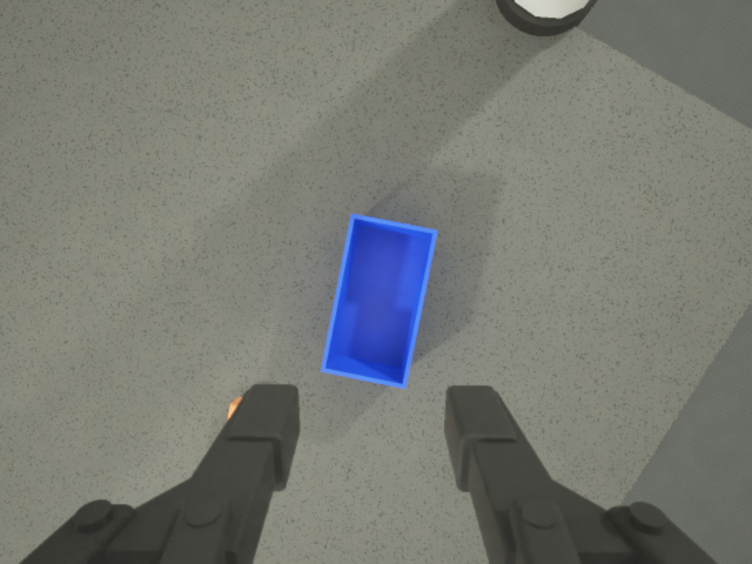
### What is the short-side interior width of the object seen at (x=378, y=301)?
61 mm

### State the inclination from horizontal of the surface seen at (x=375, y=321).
0 deg

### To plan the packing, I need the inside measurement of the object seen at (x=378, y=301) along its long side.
118 mm

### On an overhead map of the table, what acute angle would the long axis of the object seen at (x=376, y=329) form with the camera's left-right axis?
79 deg

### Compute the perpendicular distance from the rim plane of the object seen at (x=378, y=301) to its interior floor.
59 mm

